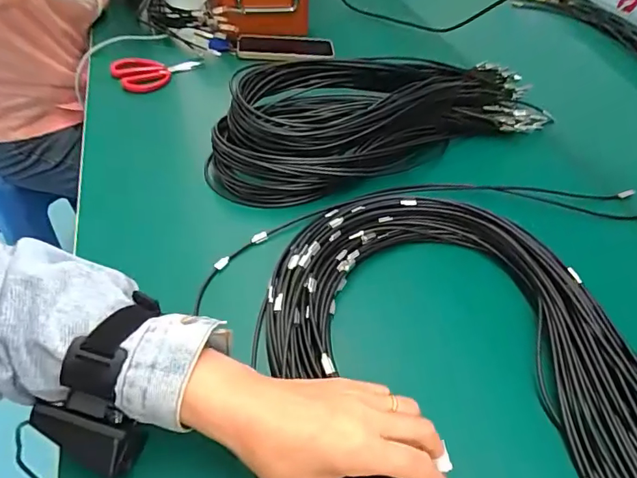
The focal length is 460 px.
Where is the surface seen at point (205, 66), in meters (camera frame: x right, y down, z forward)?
(-0.181, -0.279, 0.771)

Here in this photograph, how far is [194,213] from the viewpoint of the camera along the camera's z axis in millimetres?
750

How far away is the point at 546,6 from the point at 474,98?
2.370ft

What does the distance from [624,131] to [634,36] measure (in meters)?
0.396

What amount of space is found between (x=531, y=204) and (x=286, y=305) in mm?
335

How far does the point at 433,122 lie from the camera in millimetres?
621

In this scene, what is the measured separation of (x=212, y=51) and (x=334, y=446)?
0.723 m

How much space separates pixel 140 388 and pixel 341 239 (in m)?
0.244

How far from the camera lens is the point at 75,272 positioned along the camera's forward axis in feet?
1.070

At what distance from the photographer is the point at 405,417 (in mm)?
296

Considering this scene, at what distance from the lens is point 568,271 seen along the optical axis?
42.0cm

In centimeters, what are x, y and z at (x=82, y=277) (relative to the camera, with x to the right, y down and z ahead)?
(-15.7, 2.5, 32.5)

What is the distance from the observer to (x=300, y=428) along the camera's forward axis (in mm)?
273

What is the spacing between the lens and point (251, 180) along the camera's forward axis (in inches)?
21.09

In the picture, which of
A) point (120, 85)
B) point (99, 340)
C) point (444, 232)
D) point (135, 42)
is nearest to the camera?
point (99, 340)

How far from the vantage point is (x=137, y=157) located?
746mm

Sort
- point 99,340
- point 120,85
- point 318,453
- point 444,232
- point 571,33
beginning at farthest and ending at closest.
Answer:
1. point 571,33
2. point 120,85
3. point 444,232
4. point 99,340
5. point 318,453

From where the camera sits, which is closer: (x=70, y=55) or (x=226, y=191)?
(x=226, y=191)

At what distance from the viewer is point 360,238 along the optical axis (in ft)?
1.581

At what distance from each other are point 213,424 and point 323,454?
67 millimetres

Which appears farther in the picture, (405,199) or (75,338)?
(405,199)

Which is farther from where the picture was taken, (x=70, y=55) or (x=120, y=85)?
(x=70, y=55)

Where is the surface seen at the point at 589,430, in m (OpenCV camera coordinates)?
(0.216, 0.152, 0.353)
